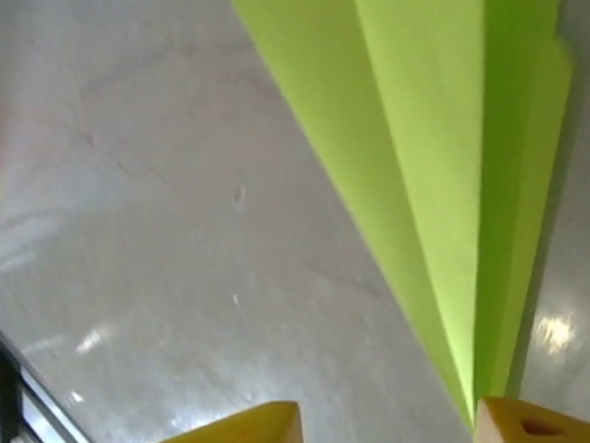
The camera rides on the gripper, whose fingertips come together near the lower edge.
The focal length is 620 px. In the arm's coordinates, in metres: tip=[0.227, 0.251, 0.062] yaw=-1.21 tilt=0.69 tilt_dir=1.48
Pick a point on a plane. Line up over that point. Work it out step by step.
Plane: pixel (432, 56)
Going straight down, the gripper lands at: (533, 325)
Offset right in the image ≈ -0.022 m
Offset up in the image ≈ 0.058 m
Image right, in the arm's axes = (cos(yaw), sin(yaw)) = (cos(-1.21), sin(-1.21)) = (0.353, -0.936)
Image up, in the arm's axes = (-sin(yaw), cos(yaw)) = (0.936, 0.353)
Move = offset right × image right + offset up × image up = -0.022 × (0.353, -0.936) + 0.058 × (0.936, 0.353) = (0.047, 0.041) m
New position = tip + move = (0.227, 0.251) + (0.047, 0.041) = (0.274, 0.292) m
Distance to move = √(0.047² + 0.041²) = 0.062 m
Already lined up (within 0.02 m)? 0.062 ≥ 0.02, so no
